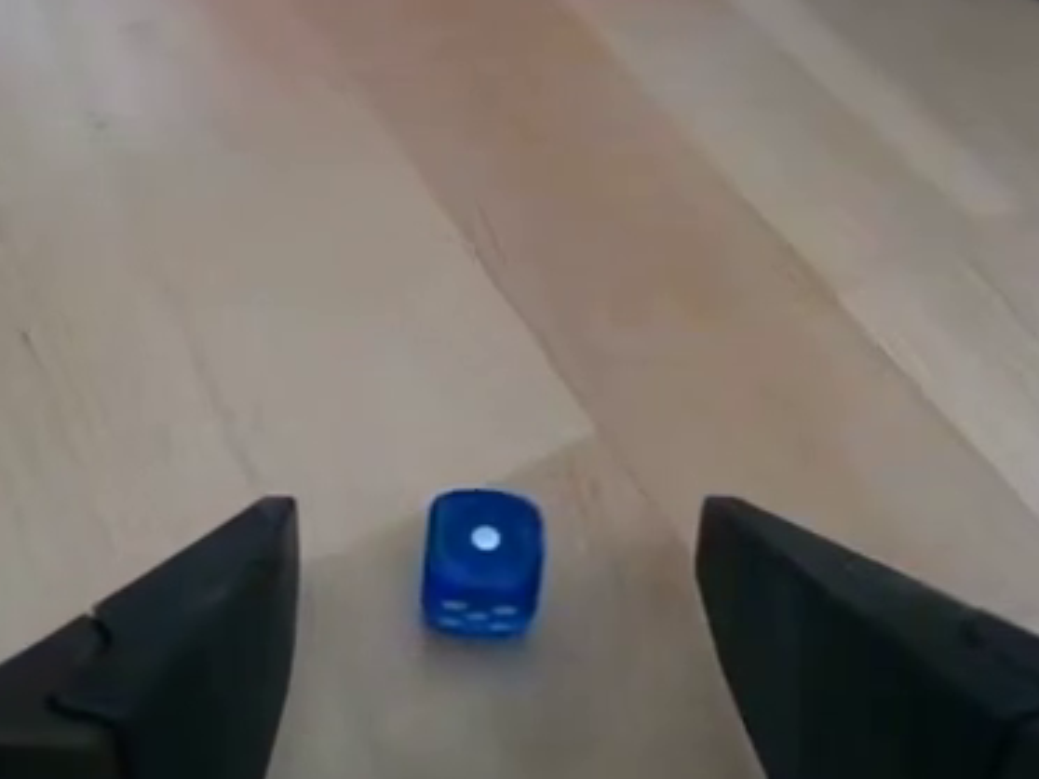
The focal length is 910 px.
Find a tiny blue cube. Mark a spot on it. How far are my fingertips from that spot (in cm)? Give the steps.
Where the fingertips would meet: at (514, 534), depth: about 10.9 cm
Tiny blue cube: at (481, 540), depth: about 10.7 cm
Ahead = object depth - fingertip depth = 10.7 - 10.9 = -0.2 cm
Right of the fingertips: about -0.4 cm
Down from the fingertips: about 0.0 cm
Straight-line distance = sqrt(ahead^2 + right^2 + down^2) = sqrt((-0.2)^2 + (-0.4)^2 + 0.0^2) = 0.4 cm
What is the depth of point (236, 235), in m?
0.15
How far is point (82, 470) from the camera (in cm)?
12.4
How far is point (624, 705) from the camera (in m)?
0.11
